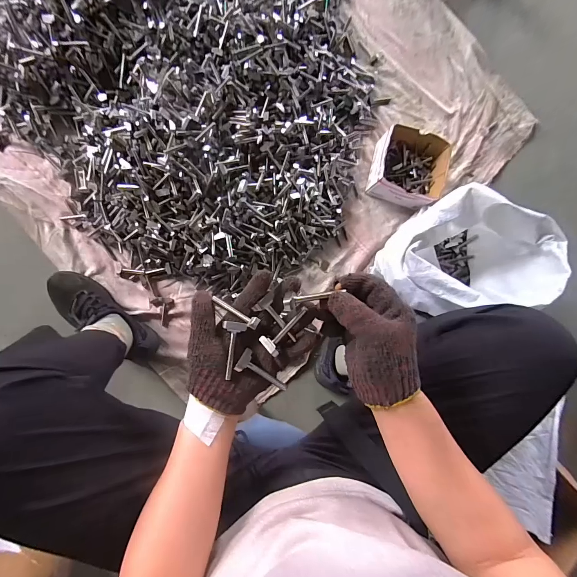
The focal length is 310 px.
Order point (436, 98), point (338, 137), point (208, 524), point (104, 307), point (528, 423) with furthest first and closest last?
point (436, 98) → point (338, 137) → point (104, 307) → point (528, 423) → point (208, 524)

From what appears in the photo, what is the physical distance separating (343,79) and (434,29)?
0.310 metres

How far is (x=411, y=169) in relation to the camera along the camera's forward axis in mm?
776

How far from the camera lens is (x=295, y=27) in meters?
0.701

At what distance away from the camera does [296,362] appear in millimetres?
698

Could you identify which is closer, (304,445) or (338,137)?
(304,445)

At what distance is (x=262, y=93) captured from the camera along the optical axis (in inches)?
27.08

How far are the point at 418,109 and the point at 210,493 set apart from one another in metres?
0.933

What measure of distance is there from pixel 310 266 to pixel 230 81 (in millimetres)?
408

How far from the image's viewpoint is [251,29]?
0.667 meters

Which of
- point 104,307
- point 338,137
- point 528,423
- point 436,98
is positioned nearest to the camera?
point 528,423

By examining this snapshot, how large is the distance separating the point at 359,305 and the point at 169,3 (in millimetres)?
741

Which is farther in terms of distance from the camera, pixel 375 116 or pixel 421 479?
pixel 375 116

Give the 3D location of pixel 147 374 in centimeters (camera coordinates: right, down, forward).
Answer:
(-29.5, 18.0, 61.7)

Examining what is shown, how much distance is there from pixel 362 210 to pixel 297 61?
1.139 ft

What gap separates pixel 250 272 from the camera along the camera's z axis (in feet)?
2.241

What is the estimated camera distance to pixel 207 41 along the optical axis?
2.180ft

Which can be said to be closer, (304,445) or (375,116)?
(304,445)

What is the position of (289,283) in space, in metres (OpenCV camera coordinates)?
(-0.001, -0.003, 0.328)

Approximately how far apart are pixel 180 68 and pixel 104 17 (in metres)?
0.166

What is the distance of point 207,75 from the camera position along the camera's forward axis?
0.653m

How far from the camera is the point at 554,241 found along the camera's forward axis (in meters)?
0.589

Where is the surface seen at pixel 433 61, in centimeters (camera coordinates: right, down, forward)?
(35.7, -56.3, 86.1)
